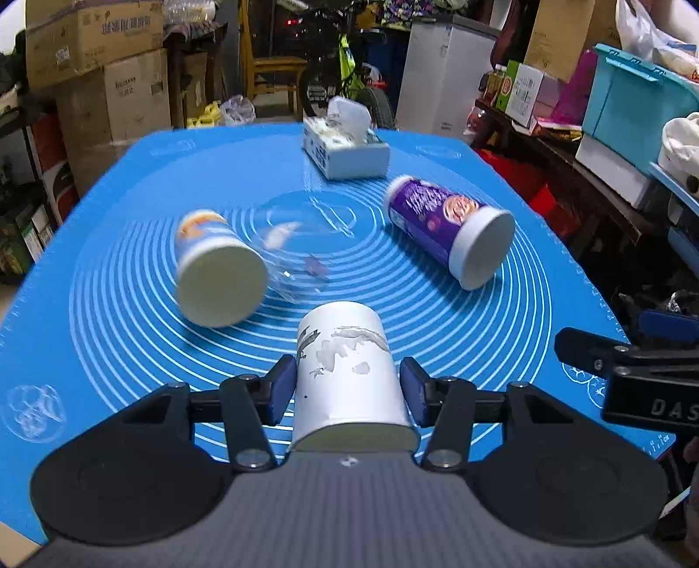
[request] What depth would a depth sensor at the camera report for the white cup seen at [350, 380]? Round it. Spell it out.
[reply] five inches
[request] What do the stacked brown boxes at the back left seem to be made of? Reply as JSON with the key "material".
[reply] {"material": "cardboard"}
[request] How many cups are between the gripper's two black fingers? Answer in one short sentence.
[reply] There is one cup between the fingers.
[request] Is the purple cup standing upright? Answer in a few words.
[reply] No, it's on its side.
